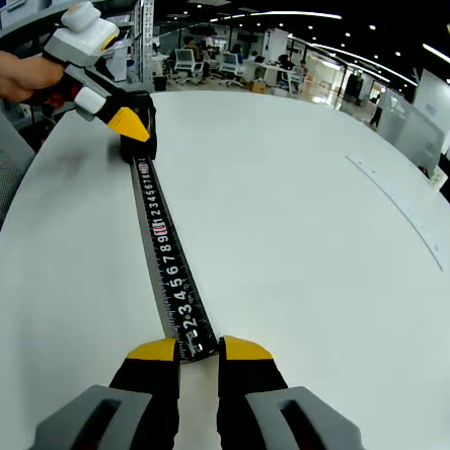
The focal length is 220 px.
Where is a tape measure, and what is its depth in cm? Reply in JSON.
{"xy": [171, 277], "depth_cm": 13.8}
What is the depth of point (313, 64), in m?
3.278
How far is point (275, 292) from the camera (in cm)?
15.4
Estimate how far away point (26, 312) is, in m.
0.119
